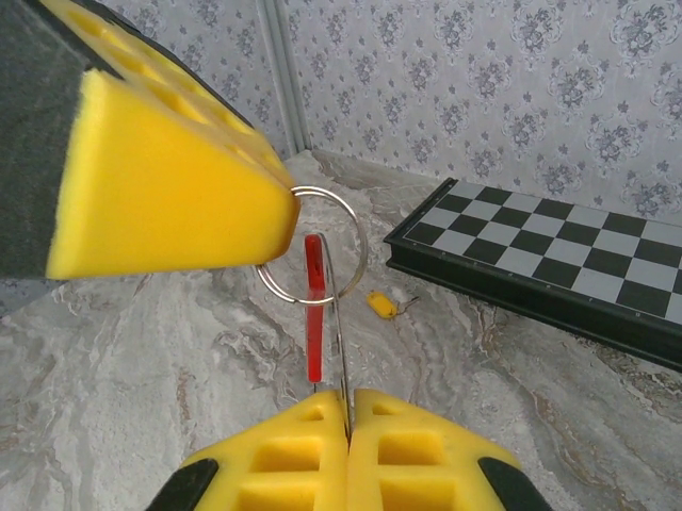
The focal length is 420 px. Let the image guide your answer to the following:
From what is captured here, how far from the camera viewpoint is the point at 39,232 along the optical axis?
0.067 meters

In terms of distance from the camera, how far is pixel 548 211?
0.530 m

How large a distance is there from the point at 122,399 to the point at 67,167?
1.499 ft

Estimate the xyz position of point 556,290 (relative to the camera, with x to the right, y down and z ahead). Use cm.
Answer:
(21.8, 3.5, 42.2)

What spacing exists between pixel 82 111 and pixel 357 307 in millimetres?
451

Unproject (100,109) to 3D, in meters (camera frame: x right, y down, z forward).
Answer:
(-0.036, -0.022, 0.061)

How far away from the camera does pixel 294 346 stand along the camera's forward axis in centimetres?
46.7

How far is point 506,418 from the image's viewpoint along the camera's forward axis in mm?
365

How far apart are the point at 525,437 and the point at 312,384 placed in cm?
20.1

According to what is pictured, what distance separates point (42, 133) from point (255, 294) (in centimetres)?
49.1

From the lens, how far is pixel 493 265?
18.29 inches

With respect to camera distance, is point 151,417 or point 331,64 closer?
point 151,417

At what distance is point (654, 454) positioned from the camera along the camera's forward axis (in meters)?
0.325

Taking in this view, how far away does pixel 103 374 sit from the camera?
47.4cm

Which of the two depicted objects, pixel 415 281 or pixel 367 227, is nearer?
pixel 415 281

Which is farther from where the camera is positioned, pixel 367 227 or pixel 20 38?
pixel 367 227

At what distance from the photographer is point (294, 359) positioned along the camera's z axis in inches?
17.83
